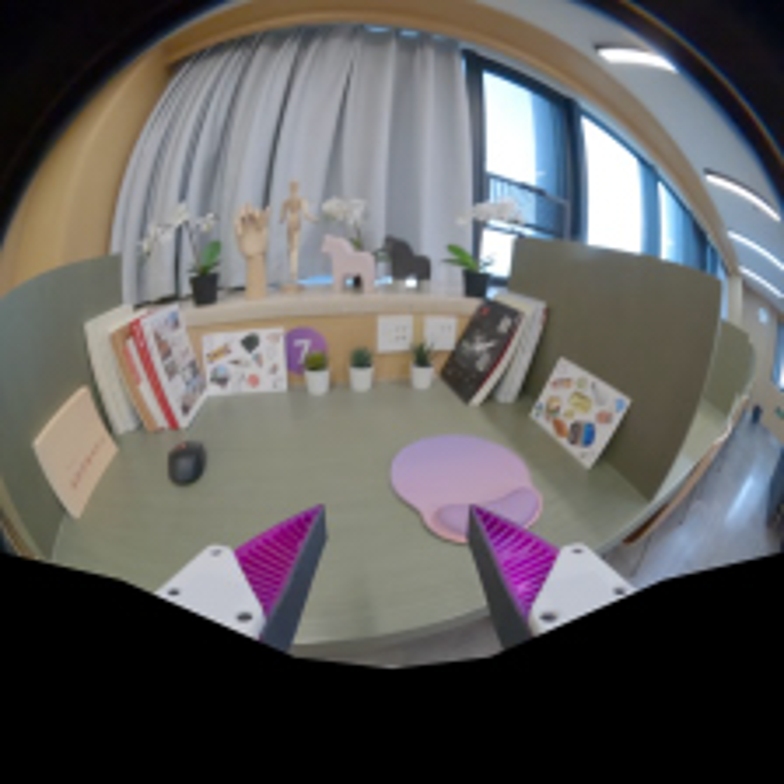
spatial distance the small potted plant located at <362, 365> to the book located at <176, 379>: 429 millimetres
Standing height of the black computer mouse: 40 millimetres
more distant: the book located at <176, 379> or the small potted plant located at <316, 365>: The small potted plant
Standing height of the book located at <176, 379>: 227 millimetres
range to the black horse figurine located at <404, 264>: 766 millimetres
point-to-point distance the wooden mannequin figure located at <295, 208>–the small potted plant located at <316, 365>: 455 millimetres
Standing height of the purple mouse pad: 19 millimetres
